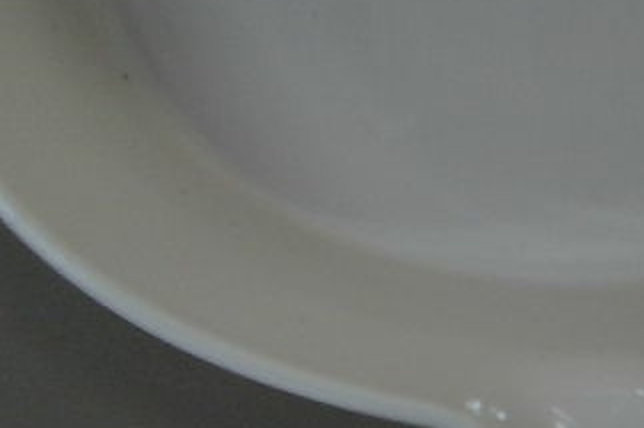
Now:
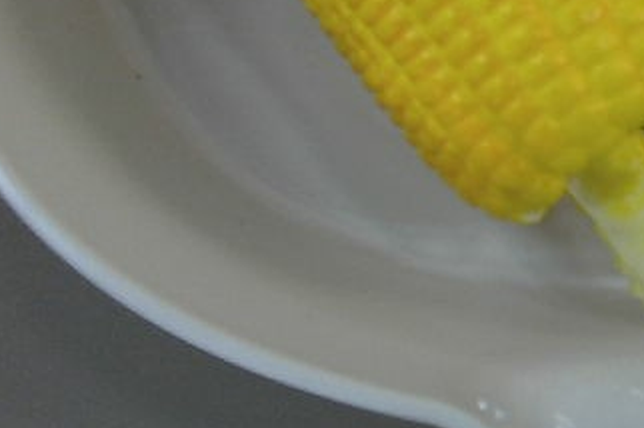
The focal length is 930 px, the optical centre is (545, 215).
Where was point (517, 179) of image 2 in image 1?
moved
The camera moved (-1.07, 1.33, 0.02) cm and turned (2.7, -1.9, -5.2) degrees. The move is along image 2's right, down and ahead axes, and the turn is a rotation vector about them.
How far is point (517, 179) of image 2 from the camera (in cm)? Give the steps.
Match in image 1: it moved, so can't triangulate
Estimated depth ≈ 15.9 cm
